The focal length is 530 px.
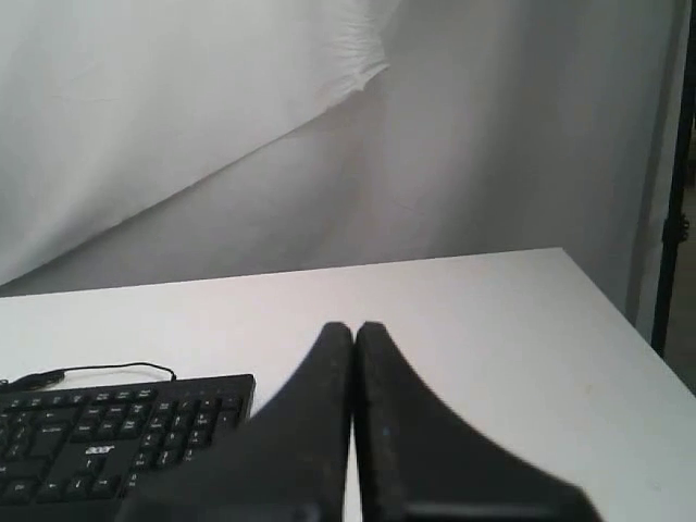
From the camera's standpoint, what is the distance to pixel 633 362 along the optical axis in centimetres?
52.9

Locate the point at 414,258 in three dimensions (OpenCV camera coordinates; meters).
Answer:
(0.132, 0.036, 1.039)

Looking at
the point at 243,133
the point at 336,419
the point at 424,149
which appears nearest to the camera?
the point at 336,419

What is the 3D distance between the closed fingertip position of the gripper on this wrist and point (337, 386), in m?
0.035

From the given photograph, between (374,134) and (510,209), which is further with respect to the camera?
(510,209)

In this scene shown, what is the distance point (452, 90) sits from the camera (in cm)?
91.1

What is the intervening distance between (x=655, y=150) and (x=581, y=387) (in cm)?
70.0

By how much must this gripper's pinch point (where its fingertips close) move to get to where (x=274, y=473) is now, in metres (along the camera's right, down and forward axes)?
(-0.009, -0.008, -0.061)

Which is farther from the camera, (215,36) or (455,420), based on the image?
(215,36)

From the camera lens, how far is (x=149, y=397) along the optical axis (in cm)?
48.7

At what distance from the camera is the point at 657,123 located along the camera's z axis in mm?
993

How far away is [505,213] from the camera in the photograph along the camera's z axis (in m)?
1.025

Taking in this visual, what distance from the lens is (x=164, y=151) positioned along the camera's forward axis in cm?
88.6

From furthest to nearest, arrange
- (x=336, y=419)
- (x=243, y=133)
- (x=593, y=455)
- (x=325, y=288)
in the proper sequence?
(x=243, y=133) > (x=325, y=288) > (x=593, y=455) > (x=336, y=419)

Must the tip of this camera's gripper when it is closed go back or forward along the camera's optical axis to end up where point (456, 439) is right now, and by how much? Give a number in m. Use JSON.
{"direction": "back", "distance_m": 0.051}

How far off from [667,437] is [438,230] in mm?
615

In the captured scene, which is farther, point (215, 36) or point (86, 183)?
point (86, 183)

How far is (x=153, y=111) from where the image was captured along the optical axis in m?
0.854

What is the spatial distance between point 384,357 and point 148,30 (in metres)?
0.835

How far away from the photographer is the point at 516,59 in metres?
0.905

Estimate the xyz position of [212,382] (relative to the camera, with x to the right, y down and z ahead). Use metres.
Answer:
(-0.125, 0.133, 0.503)

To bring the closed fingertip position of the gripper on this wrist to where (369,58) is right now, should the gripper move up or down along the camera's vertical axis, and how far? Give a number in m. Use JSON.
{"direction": "up", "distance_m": 0.321}

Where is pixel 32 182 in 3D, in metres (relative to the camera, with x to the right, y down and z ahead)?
(-0.518, -0.094, 0.890)

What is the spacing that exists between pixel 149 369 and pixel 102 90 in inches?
19.06

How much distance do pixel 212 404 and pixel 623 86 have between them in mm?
880

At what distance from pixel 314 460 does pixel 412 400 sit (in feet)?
0.077

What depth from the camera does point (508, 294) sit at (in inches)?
26.05
